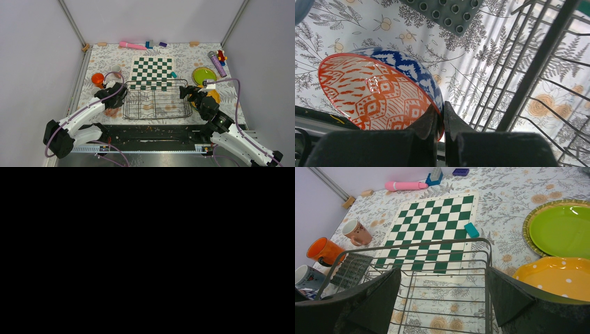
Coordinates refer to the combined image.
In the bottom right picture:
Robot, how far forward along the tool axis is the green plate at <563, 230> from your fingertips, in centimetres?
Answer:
about 17.2 cm
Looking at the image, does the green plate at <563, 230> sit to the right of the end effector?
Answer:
yep
